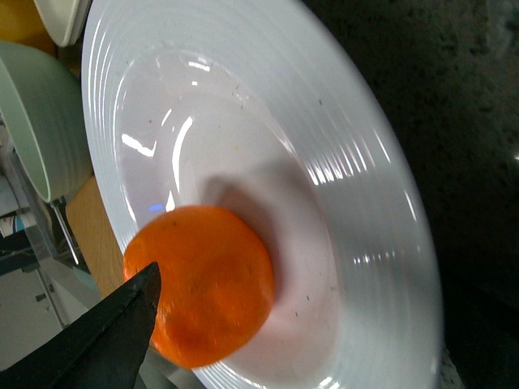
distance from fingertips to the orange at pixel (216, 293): 1.5 in
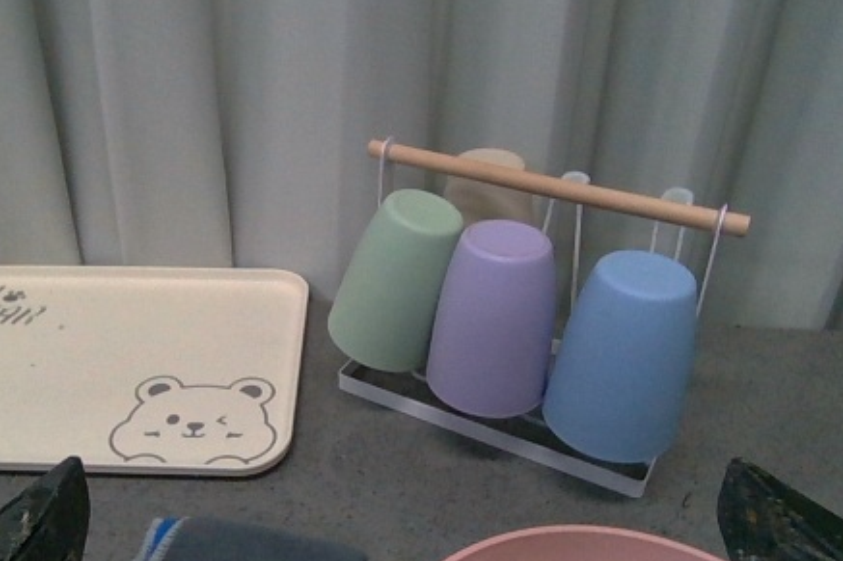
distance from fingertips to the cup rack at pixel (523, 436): 17.2 in
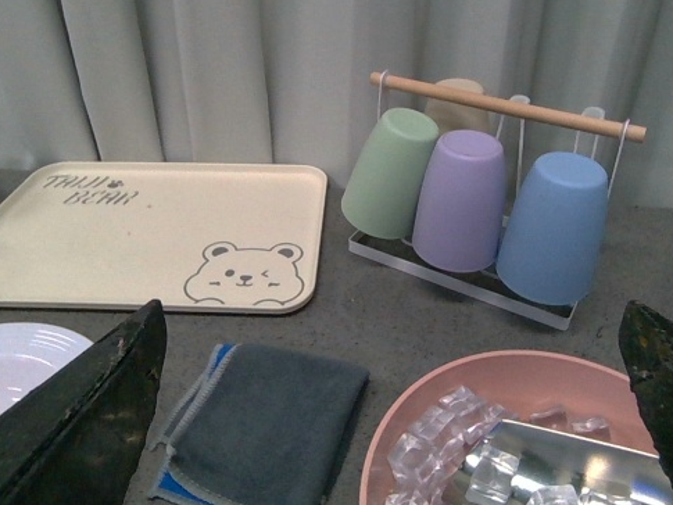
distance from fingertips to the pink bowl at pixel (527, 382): 10.9 in
